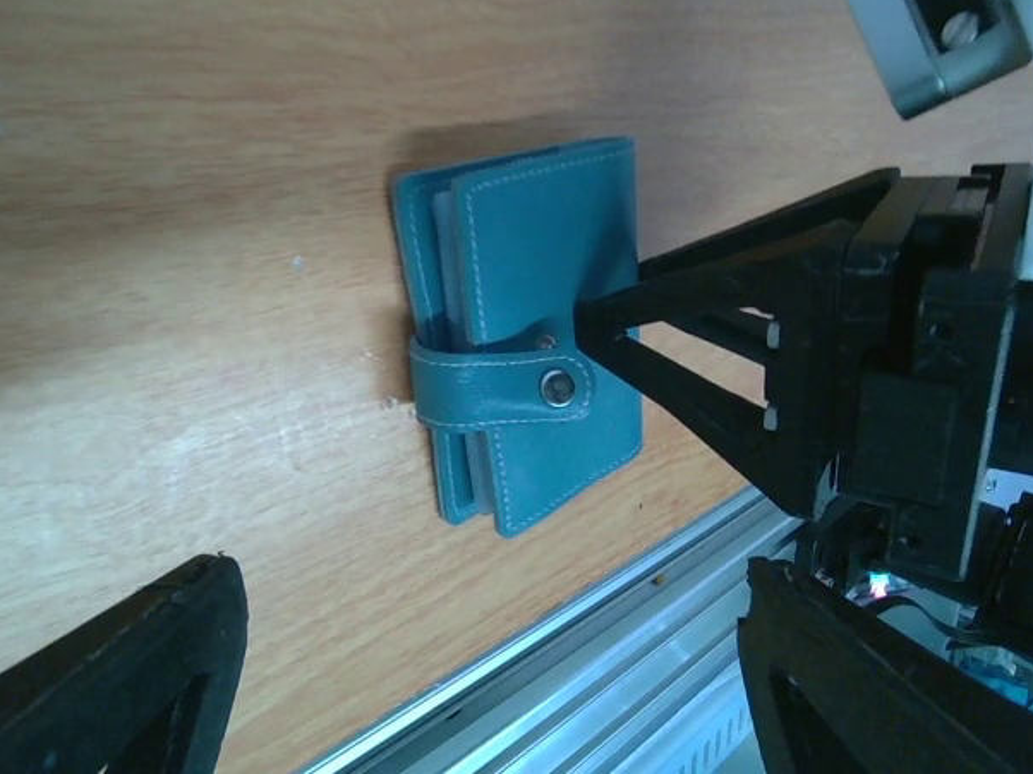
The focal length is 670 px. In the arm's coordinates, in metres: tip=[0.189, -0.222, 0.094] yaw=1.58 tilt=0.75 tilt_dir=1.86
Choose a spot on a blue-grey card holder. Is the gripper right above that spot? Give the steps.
Blue-grey card holder: pixel (513, 237)
Going straight down, the gripper lands at: (251, 428)
Error right in the image ≈ 0.062 m
Error up in the image ≈ 0.042 m
Image right, in the arm's axes = (cos(yaw), sin(yaw)) = (cos(1.58), sin(1.58)) = (-0.009, 1.000)
Image up, in the arm's axes = (-sin(yaw), cos(yaw)) = (-1.000, -0.009)
Move = error right × image right + error up × image up = 0.062 × (-0.009, 1.000) + 0.042 × (-1.000, -0.009) = (-0.043, 0.062) m
Target = tip + move = (0.189, -0.222) + (-0.043, 0.062) = (0.146, -0.160) m
Length of the move = √((-0.043)² + 0.062²) = 0.075 m
Lined up (within 0.02 m)? 0.075 ≥ 0.02, so no
